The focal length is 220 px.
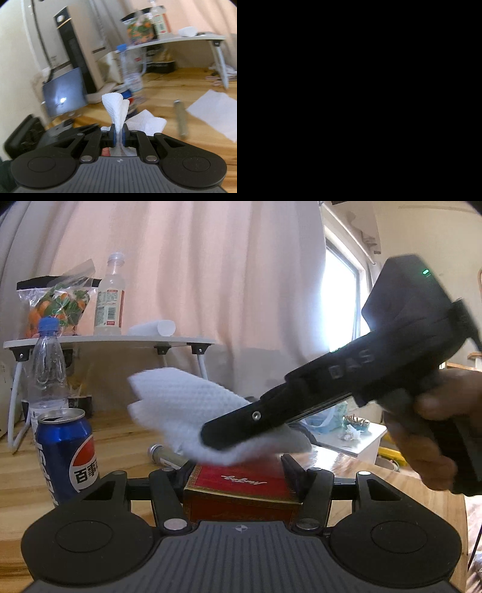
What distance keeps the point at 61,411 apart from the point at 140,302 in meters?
0.54

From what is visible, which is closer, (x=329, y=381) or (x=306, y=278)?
(x=329, y=381)

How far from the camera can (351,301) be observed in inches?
77.58

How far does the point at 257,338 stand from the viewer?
895 mm

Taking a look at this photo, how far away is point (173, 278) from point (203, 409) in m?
0.69

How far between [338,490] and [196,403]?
8.6 centimetres

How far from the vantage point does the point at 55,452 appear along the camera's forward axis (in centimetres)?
14.3

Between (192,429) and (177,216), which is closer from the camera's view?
(192,429)

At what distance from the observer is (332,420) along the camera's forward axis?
84.7cm

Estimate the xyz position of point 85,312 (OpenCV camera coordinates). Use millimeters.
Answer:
(-354, -212, 393)

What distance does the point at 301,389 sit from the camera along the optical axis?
3.50 inches

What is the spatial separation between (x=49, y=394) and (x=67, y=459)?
125 millimetres

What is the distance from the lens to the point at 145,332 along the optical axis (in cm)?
40.6

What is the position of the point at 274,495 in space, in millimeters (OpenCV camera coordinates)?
(15, 40, 94)

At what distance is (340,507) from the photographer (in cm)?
23.9

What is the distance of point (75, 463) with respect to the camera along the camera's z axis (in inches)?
6.19

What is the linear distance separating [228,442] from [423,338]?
0.10 m

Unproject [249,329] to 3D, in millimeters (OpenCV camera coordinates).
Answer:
(35, -305, 867)

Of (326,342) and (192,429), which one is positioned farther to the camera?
(326,342)

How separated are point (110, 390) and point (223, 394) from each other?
61.3cm

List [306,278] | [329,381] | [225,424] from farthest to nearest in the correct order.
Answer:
[306,278], [225,424], [329,381]

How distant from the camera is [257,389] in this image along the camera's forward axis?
902 millimetres

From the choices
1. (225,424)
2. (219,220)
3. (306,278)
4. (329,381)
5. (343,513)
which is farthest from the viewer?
(306,278)
